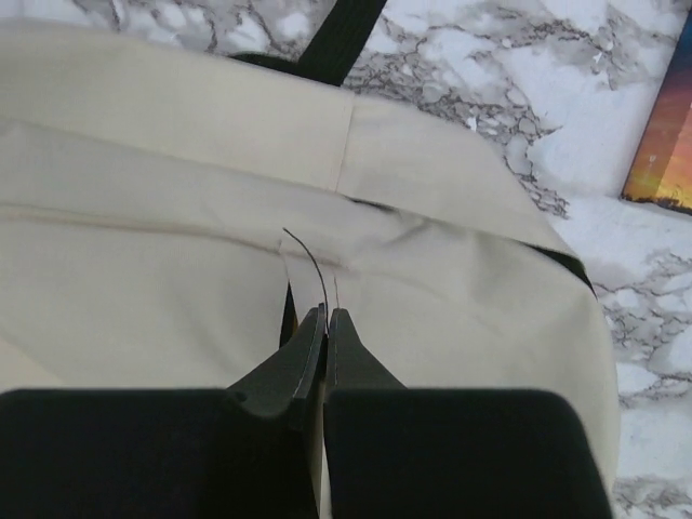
What's the camera's distance to the surface at (389, 45)? Reply in plain English.
=> Maybe 22.7 cm.
What's the camera's distance to the surface at (451, 199)? Reply in plain English.
=> Maybe 21.6 cm.
What's the camera's distance to the surface at (177, 203)? Reply in plain English.
=> Maybe 20.1 cm.
